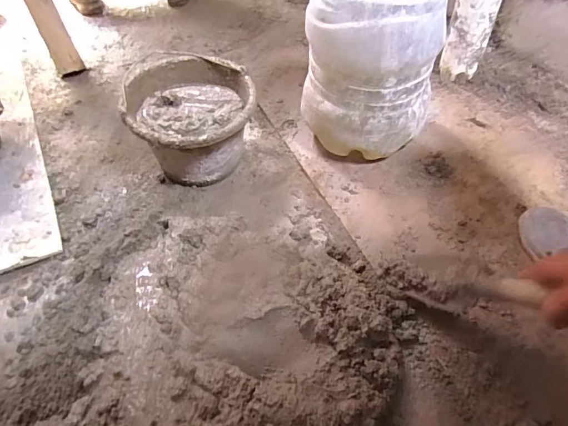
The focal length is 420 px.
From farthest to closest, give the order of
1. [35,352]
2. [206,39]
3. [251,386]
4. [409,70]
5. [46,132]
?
[206,39], [46,132], [409,70], [35,352], [251,386]

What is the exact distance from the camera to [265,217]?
2.418 feet

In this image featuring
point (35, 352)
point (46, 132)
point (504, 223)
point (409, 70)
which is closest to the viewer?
point (35, 352)

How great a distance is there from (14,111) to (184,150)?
0.52 metres

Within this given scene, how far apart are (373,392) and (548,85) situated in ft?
2.61

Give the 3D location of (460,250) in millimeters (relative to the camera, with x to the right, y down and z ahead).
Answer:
(287, 61, 686)

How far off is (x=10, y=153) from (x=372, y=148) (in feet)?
2.31

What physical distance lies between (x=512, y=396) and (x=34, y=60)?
125.5 centimetres

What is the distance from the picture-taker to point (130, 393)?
0.47m

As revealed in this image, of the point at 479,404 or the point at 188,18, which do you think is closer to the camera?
the point at 479,404

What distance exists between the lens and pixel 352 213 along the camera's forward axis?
73.3cm

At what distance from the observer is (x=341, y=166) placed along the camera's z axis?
0.81m

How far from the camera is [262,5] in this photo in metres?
1.29

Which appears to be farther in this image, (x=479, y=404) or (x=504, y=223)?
(x=504, y=223)

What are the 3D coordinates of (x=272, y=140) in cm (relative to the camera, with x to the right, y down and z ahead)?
(-2.5, -14.9, 86.9)

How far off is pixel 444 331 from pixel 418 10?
44.6 cm

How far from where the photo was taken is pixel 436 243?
69.1 centimetres

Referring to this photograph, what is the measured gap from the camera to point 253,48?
3.659 ft

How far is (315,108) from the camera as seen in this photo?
75.1 cm

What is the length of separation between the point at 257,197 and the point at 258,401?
1.267ft

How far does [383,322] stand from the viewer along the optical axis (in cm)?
54.6

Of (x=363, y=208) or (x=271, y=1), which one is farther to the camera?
(x=271, y=1)

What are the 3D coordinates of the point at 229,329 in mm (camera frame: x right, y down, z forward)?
(-69, 148, 535)
